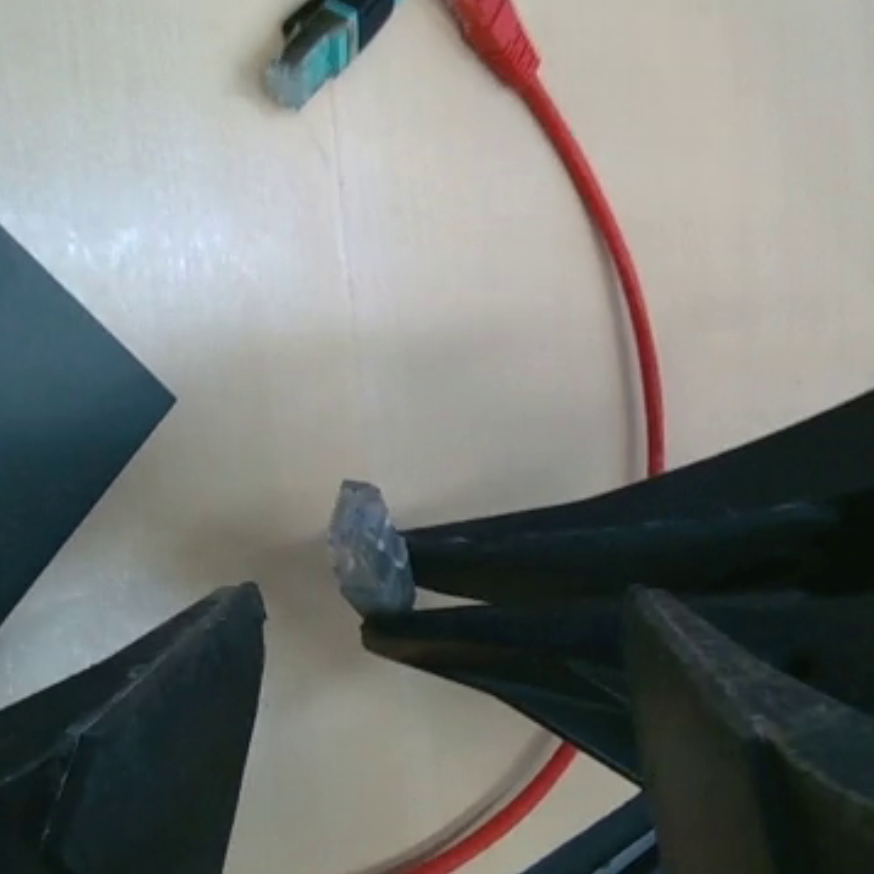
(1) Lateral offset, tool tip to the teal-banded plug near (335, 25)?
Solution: 2.6 cm to the left
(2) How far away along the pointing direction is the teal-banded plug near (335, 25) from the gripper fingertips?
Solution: 13.2 cm
